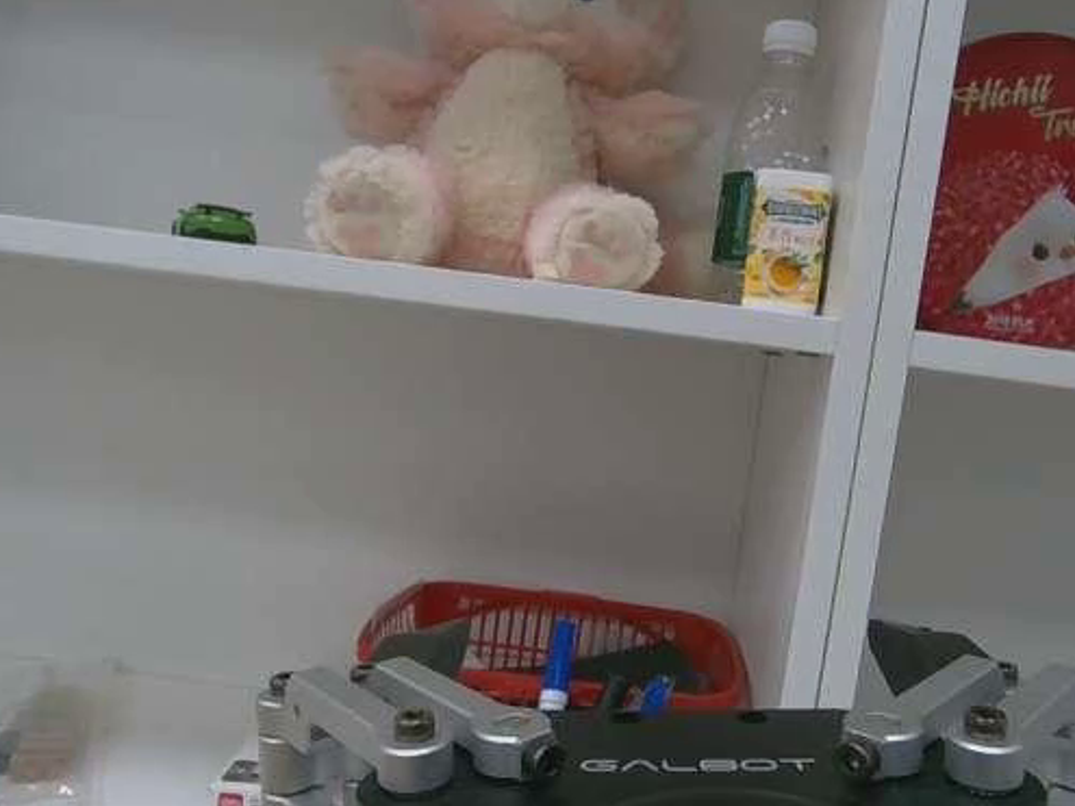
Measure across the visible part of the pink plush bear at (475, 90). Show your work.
Actual size ≈ 23.7 cm
Opposite edges: (335, 74), (698, 117)
Size in pixels = √((698 − 335)² + (117 − 74)²) = 366 px
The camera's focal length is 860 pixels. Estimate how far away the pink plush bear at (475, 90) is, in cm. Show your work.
Distance = focal length × actual size ÷ size in pixels = 860 × 23.7 ÷ 366 = 55.7 cm
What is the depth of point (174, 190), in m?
0.67
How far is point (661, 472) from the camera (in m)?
0.69
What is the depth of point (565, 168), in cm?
54.3
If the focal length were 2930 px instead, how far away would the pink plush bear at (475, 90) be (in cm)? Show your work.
Distance = focal length × actual size ÷ size in pixels = 2930 × 23.7 ÷ 366 = 189.7 cm
